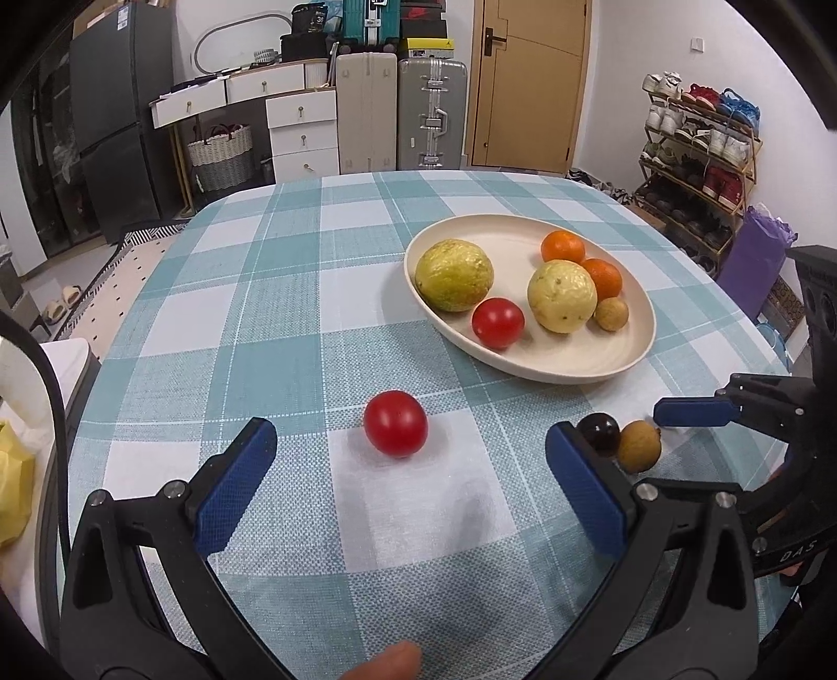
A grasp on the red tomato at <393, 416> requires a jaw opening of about 3 centimetres.
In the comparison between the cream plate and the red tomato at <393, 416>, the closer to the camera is the red tomato.
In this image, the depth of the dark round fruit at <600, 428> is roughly 15 centimetres.
